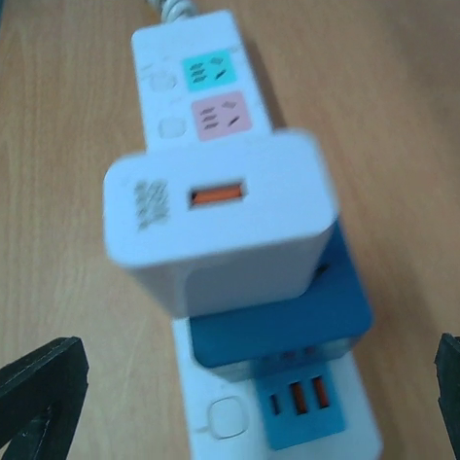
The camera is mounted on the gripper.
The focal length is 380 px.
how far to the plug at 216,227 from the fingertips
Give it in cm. 3.7 cm
